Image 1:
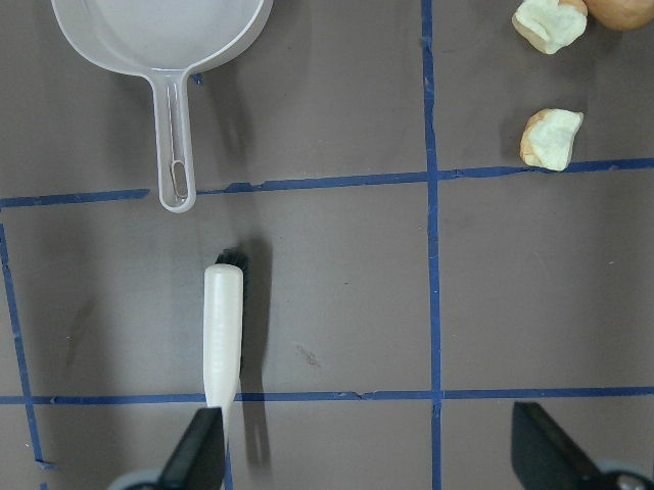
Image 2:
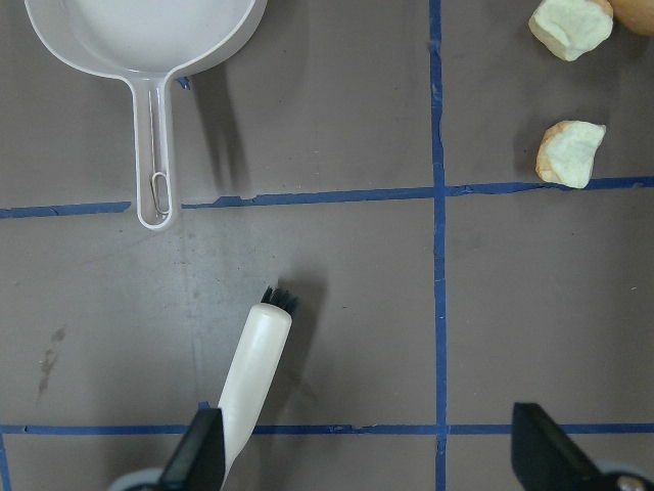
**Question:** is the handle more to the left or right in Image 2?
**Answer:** Left

